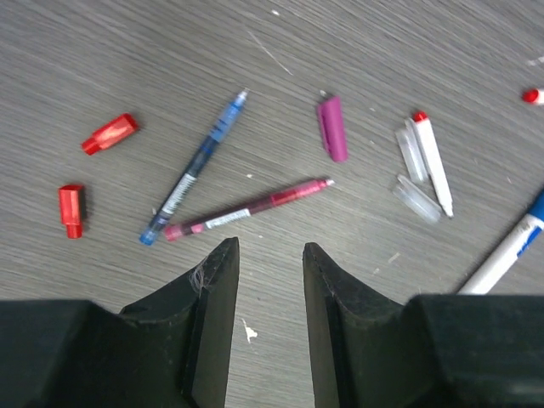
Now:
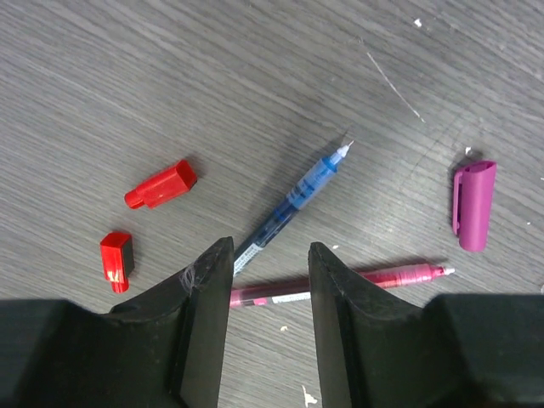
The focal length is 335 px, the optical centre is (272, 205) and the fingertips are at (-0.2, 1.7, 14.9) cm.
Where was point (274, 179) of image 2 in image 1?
[197, 124]
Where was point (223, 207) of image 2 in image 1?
[160, 151]
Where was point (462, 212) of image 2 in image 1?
[329, 137]
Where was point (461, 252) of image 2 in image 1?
[336, 168]
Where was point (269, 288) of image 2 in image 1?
[202, 219]
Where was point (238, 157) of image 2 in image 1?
[169, 109]
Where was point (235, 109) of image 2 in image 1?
[165, 73]
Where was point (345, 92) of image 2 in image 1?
[239, 57]
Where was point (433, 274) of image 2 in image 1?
[320, 186]
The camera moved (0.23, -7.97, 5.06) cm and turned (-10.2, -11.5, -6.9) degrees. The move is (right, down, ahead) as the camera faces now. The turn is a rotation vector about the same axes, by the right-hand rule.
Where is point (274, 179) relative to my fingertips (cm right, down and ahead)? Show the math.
Same point in image 1: (197, 124)
Lens distortion: small
Without the rotation = (197, 124) rotated by (10.2, 11.5, 6.9) degrees = (277, 55)
Disparity in y = 55 - 179 = -124 px
Pixels from centre = 55 - 205 = -150 px
Depth = (focal length · move down - pixels from centre · move ahead) / disparity = (335 · (-7.97) - (-150) · 5.06) / (-124) = (-2669.95 - (-759)) / (-124) = -1910.95 / (-124) = 15.4 cm
Right of the camera = (x - centre x) · depth / focal length = (274 - 272) · 15.4 / 335 = 0.1 cm
Down from the camera = (y - centre y) · depth / focal length = (179 - 205) · 15.4 / 335 = -1.2 cm
Offset = (right, down, depth) - fingertips = (0.1, -1.2, 15.4) - (-0.2, 1.7, 14.9) = (0.3, -2.9, 0.5) cm
Would closing now pinch that exact spot? no
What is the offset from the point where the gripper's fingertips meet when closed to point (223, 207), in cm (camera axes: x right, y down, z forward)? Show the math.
Same point in image 1: (160, 151)
Lens distortion: small
Without the rotation = (160, 151) rotated by (10.2, 11.5, 6.9) degrees = (238, 82)
Disparity in y = 82 - 207 = -125 px
Pixels from centre = 82 - 205 = -123 px
Depth = (focal length · move down - pixels from centre · move ahead) / disparity = (335 · (-7.97) - (-123) · 5.06) / (-125) = (-2669.95 - (-622.38)) / (-125) = -2047.57 / (-125) = 16.4 cm
Right of the camera = (x - centre x) · depth / focal length = (223 - 272) · 16.4 / 335 = -2.4 cm
Down from the camera = (y - centre y) · depth / focal length = (207 - 205) · 16.4 / 335 = 0.1 cm
Offset = (right, down, depth) - fingertips = (-2.4, 0.1, 16.4) - (-0.2, 1.7, 14.9) = (-2.2, -1.6, 1.5) cm
Would closing now pinch that exact spot? no
